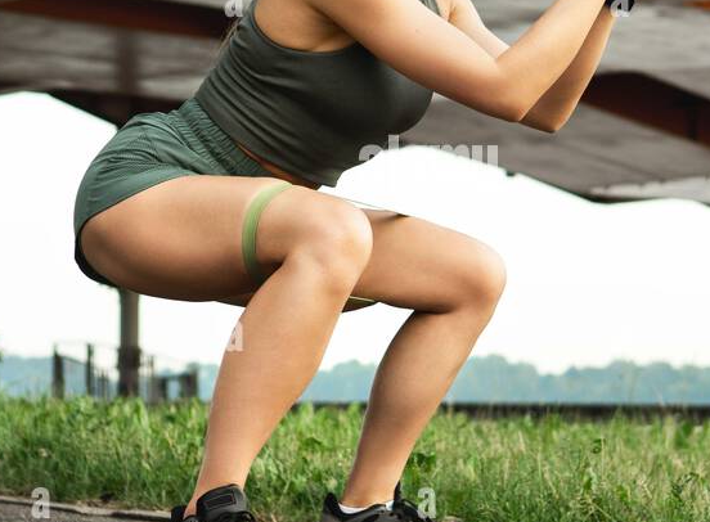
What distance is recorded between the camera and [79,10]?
20795 millimetres

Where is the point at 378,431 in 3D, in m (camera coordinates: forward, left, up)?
(4.23, -0.06, -0.41)

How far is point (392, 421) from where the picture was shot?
421cm

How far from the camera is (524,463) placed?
5842 millimetres

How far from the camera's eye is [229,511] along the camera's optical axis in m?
3.64

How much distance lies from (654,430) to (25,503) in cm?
364

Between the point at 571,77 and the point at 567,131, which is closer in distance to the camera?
the point at 571,77

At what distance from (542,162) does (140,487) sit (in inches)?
1014

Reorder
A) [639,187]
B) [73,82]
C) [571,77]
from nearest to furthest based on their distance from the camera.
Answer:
[571,77] → [73,82] → [639,187]

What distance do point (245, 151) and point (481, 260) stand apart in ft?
2.08

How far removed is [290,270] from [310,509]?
1.97m

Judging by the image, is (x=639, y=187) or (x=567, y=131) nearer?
(x=567, y=131)

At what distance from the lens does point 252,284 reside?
390 centimetres

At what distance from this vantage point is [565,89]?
13.5 feet

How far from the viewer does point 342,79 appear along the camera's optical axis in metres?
3.86

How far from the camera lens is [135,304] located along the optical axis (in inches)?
1211

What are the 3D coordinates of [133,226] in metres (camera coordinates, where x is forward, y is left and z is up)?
(3.90, 0.49, 0.08)

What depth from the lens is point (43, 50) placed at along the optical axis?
22.6 metres

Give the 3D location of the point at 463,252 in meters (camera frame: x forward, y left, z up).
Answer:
(4.15, -0.26, 0.02)

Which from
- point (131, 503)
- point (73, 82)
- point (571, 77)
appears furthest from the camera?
point (73, 82)

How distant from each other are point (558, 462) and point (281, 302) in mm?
2539

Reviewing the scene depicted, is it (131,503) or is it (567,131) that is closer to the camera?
(131,503)

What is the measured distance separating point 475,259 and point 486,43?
1.78 feet
